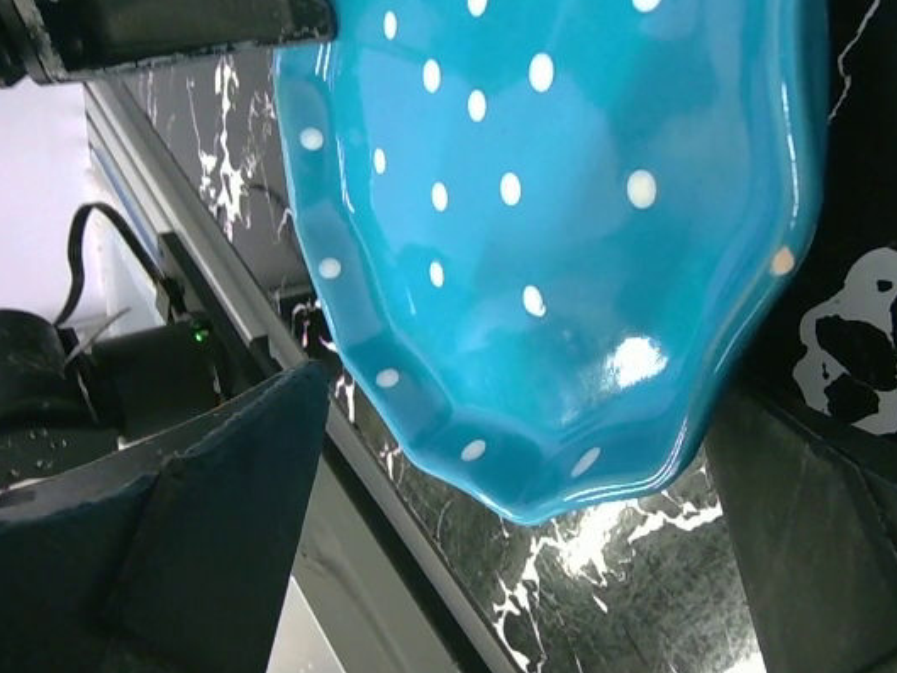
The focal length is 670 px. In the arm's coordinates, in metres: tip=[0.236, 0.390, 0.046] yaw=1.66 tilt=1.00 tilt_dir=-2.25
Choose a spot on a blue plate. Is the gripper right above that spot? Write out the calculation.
Blue plate: at (555, 131)
Where the gripper would land: (578, 355)
Offset right in the image ≈ -0.007 m
Offset up in the image ≈ 0.053 m
Image right, in the arm's axes = (cos(yaw), sin(yaw)) = (cos(1.66), sin(1.66)) = (-0.089, 0.996)
Image up, in the arm's axes = (-sin(yaw), cos(yaw)) = (-0.996, -0.089)
Move = offset right · image right + offset up · image up = -0.007 · (-0.089, 0.996) + 0.053 · (-0.996, -0.089) = (-0.052, -0.012) m
Goal = tip + move = (0.236, 0.390) + (-0.052, -0.012) = (0.184, 0.378) m
Distance to move = √((-0.052)² + (-0.012)²) = 0.053 m
Lined up (within 0.02 m)? 0.053 ≥ 0.02, so no
